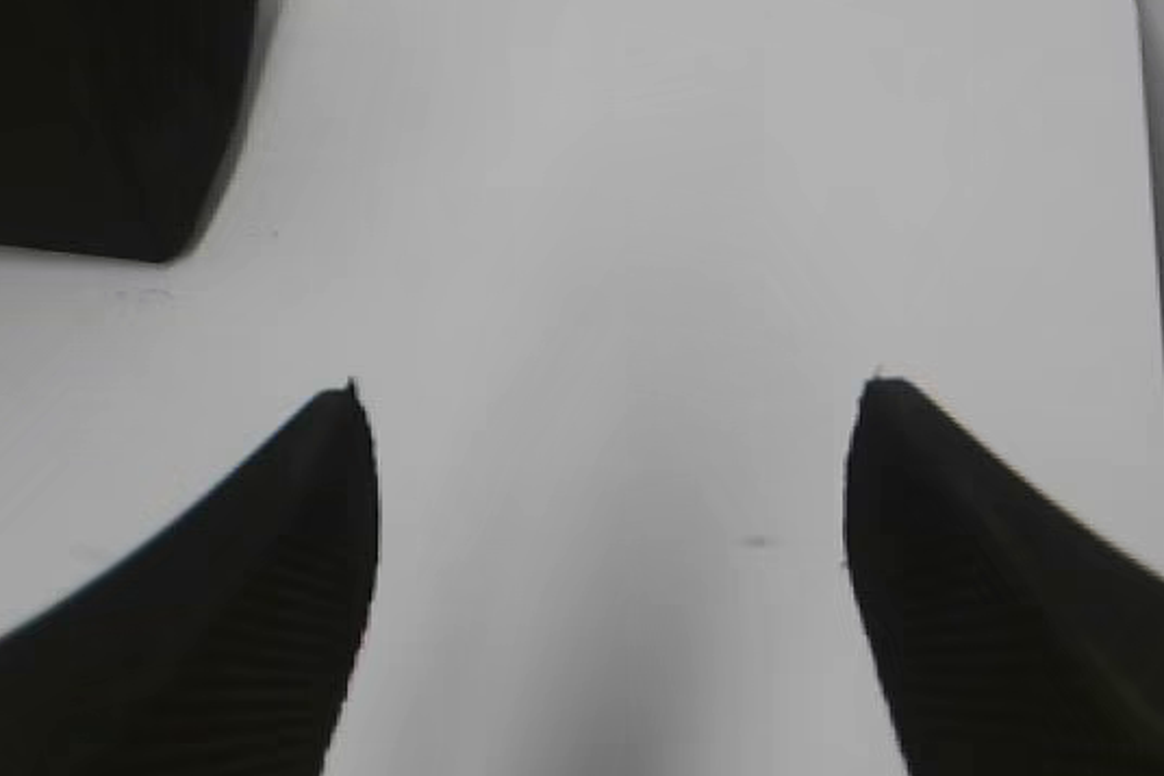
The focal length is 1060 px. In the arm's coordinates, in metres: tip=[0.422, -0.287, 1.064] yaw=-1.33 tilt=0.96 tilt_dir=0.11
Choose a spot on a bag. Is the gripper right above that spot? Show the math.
Bag: pixel (83, 9)
Where the gripper would land: (453, 737)
Error right in the picture ≈ -0.130 m
Error up in the picture ≈ 0.187 m
Picture right, in the arm's axes = (cos(yaw), sin(yaw)) = (cos(-1.33), sin(-1.33)) = (0.238, -0.971)
Picture up, in the arm's axes = (-sin(yaw), cos(yaw)) = (0.971, 0.238)
Move = error right × picture right + error up × picture up = -0.130 × (0.238, -0.971) + 0.187 × (0.971, 0.238) = (0.151, 0.171) m
Goal = tip + move = (0.422, -0.287) + (0.151, 0.171) = (0.573, -0.116) m
Length of the move = √(0.151² + 0.171²) = 0.228 m
Lined up (within 0.02 m)? 0.228 ≥ 0.02, so no
